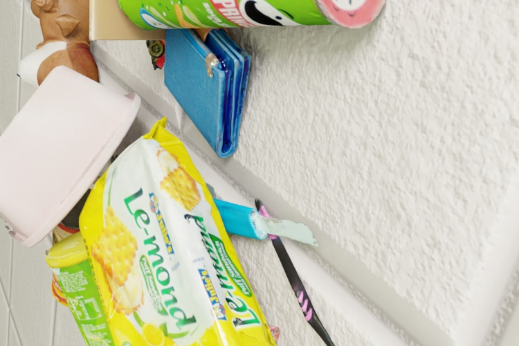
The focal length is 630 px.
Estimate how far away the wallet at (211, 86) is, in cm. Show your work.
Edge pixels: (221, 29), (221, 157)
Real size parallel to the image plane: about 12.0 cm
Apparent size = 157 - 29 = 128 px
Distance = focal length * real size / apparent size = 630 * 12.0 / 128 = 59.1 cm
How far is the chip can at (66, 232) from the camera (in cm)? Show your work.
Edge pixels: (90, 188), (65, 306)
Real size parallel to the image plane: about 16.8 cm
Apparent size = sqrt((90 - 65)^2 + (306 - 188)^2) = 121 px
Distance = focal length * real size / apparent size = 630 * 16.8 / 121 = 87.5 cm
